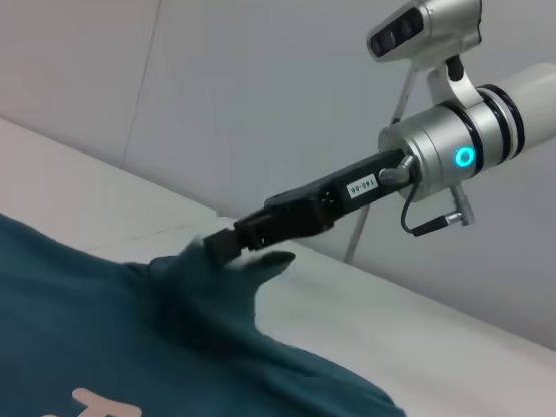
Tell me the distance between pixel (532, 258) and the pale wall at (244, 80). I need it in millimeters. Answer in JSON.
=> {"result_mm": 433}
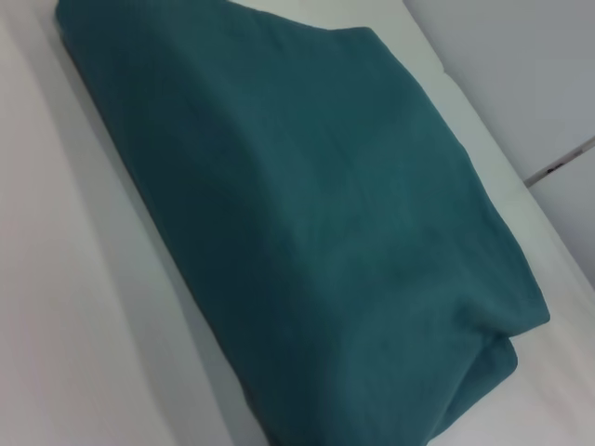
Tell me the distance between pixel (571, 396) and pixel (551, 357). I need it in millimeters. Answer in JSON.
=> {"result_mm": 33}
